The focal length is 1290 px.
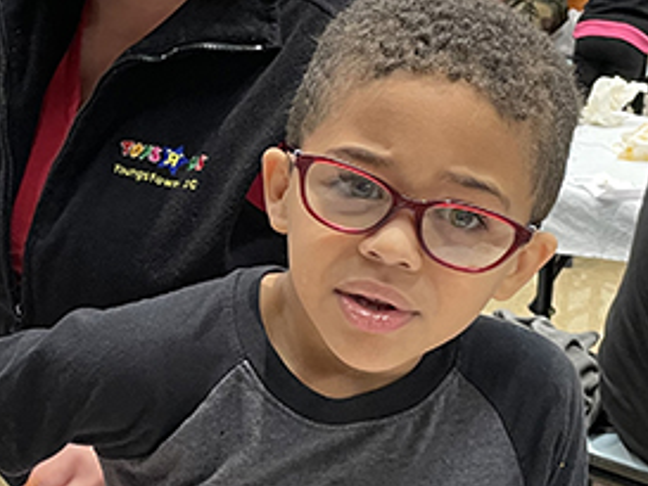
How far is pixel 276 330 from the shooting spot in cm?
104

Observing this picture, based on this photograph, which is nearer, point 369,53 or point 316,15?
point 369,53

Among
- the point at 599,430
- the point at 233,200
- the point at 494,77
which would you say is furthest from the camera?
the point at 599,430

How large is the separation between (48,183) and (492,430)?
1.88 ft

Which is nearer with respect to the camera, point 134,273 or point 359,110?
point 359,110

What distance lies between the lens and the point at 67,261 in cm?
135

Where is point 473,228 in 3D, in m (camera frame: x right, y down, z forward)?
(0.11, -0.01, 0.97)

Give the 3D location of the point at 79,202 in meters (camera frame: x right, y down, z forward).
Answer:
(-0.26, -0.04, 1.36)

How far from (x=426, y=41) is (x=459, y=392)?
28 centimetres

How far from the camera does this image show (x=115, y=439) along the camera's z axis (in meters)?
1.02

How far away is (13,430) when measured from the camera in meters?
0.98

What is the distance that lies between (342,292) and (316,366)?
0.09m

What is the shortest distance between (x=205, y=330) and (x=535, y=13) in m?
4.64

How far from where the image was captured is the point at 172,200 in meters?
1.32

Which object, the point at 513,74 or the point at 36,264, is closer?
the point at 513,74

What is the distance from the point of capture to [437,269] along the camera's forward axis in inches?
37.9

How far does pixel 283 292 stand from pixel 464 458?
19cm

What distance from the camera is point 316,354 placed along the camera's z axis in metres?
1.03

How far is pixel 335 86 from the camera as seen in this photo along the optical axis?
1016 millimetres

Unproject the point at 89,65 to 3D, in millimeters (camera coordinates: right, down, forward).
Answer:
(-269, -205, 1465)

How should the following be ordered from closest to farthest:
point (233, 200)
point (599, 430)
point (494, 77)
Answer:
point (494, 77), point (233, 200), point (599, 430)

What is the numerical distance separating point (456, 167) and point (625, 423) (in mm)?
1932

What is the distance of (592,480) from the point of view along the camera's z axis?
292 centimetres
